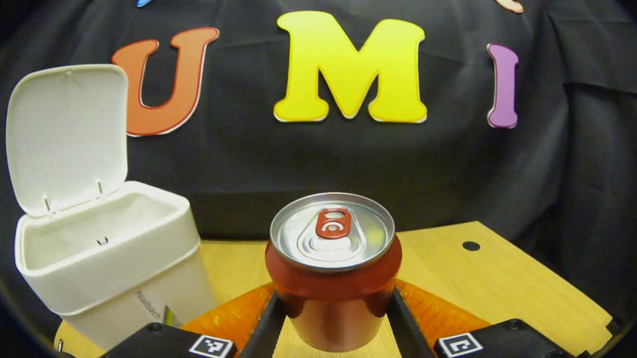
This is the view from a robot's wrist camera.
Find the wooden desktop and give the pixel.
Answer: (x=508, y=284)
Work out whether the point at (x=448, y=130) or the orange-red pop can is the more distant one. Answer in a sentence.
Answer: Of the point at (x=448, y=130) and the orange-red pop can, the one sitting further away is the point at (x=448, y=130).
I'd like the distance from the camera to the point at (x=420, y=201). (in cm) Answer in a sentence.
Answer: The image puts the point at (x=420, y=201) at a depth of 56.6 cm.
